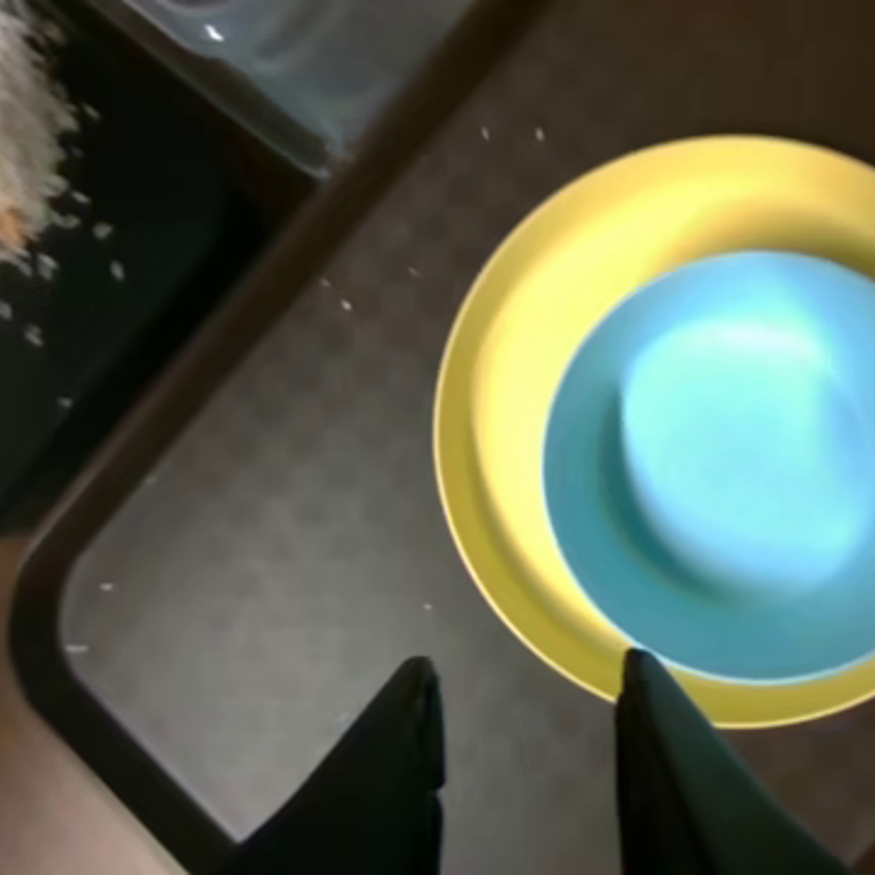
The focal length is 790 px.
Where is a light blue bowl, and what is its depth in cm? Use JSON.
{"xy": [766, 465], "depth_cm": 25.4}
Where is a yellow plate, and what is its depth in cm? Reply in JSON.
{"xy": [701, 198], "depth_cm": 25.4}
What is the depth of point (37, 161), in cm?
30.0
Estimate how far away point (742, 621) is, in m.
0.25
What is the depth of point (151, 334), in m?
0.27
